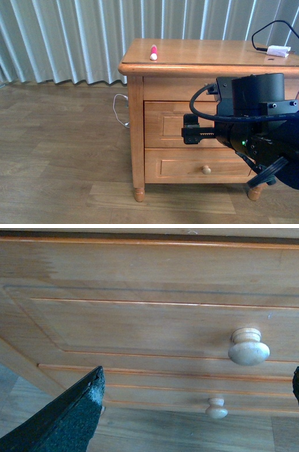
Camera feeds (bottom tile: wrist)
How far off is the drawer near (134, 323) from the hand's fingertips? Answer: 6.2 cm.
